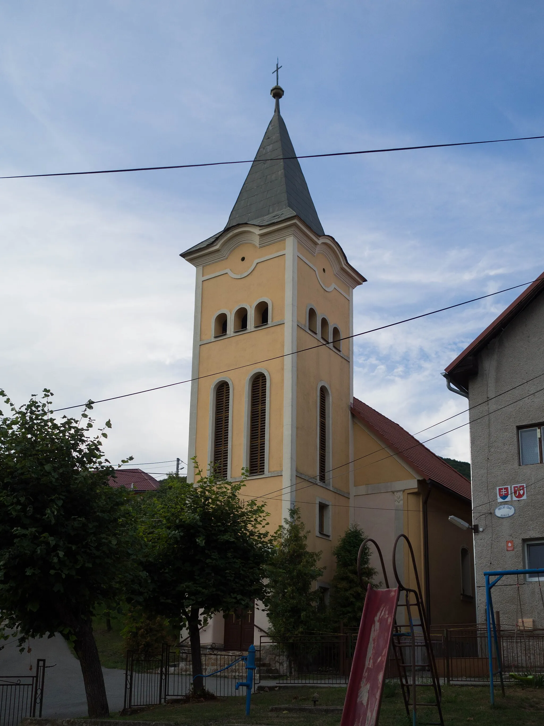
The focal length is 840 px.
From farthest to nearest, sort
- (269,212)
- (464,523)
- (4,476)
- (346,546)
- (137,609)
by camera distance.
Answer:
(269,212) → (346,546) → (464,523) → (137,609) → (4,476)

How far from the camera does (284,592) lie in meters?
24.6

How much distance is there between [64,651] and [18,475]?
2151 centimetres

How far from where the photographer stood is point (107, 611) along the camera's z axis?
54.1 ft

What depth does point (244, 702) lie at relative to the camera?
17.3 m

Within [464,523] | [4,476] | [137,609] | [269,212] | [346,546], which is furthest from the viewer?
[269,212]

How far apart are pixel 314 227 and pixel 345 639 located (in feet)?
57.3

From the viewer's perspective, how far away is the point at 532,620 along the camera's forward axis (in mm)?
20266

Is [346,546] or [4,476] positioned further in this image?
[346,546]

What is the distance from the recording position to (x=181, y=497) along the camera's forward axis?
19625mm

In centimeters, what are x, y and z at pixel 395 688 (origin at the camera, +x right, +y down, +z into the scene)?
(231, 610, 1567)

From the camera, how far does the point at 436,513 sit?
3103 cm

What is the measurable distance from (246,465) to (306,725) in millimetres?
16731

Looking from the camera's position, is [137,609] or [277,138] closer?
[137,609]

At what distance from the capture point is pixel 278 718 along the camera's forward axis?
13844mm

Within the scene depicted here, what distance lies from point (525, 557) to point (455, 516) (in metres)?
11.3

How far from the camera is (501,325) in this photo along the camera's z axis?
2280 cm

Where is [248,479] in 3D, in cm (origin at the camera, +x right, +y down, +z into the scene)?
(-82, 403, 2902)

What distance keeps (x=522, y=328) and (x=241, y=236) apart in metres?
13.5

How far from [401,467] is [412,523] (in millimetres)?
2073

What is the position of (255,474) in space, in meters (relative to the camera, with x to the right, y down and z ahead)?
(-0.57, 3.86, 28.86)

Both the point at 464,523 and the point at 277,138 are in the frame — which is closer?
the point at 464,523

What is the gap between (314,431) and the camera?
30062 millimetres
